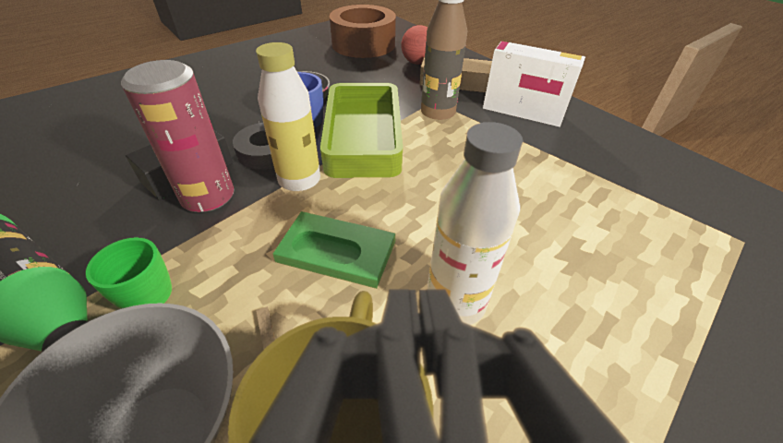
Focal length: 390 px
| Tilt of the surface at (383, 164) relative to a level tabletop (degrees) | 90° |
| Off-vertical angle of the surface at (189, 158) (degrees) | 0° |
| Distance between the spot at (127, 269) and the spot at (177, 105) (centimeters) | 13.9 centimeters |
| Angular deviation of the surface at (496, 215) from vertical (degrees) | 21° |
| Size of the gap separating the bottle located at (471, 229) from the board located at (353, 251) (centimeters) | 4.1 centimeters |
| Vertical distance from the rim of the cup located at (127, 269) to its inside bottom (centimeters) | 4.0 centimeters |
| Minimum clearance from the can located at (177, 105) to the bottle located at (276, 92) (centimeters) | 4.5 centimeters |
